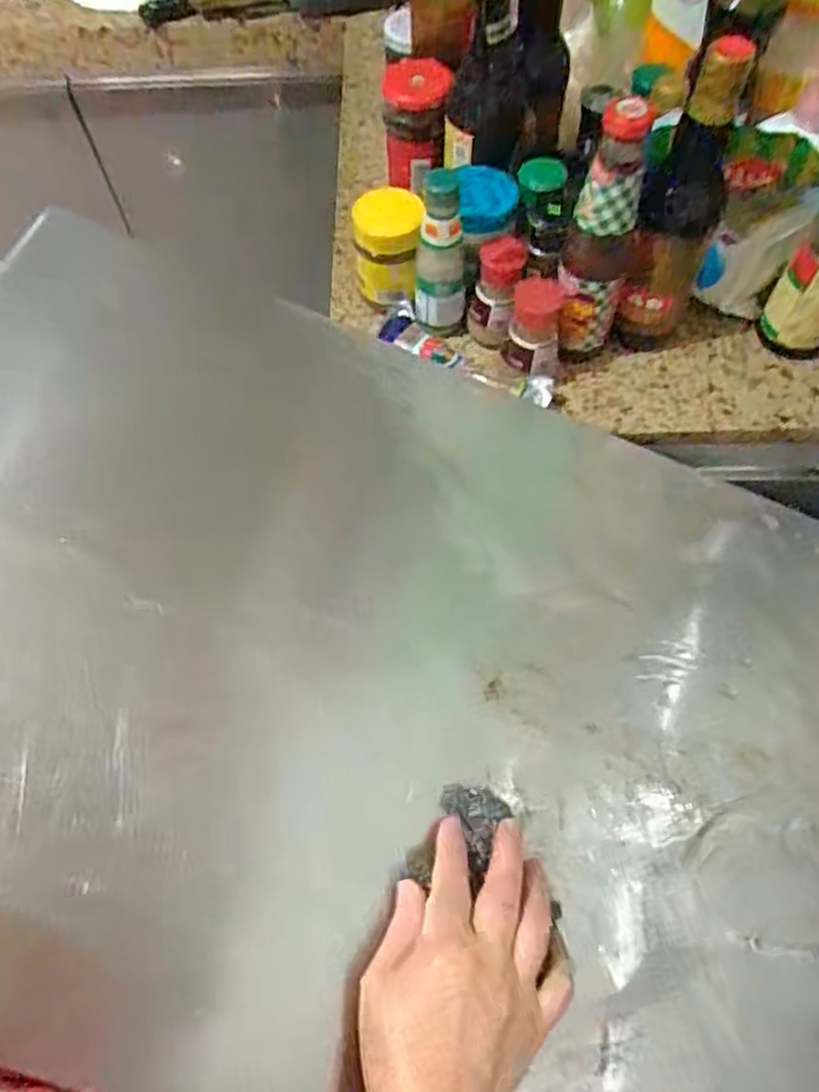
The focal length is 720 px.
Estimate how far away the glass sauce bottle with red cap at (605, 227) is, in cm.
55.4
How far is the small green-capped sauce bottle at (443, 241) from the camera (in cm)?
60.8
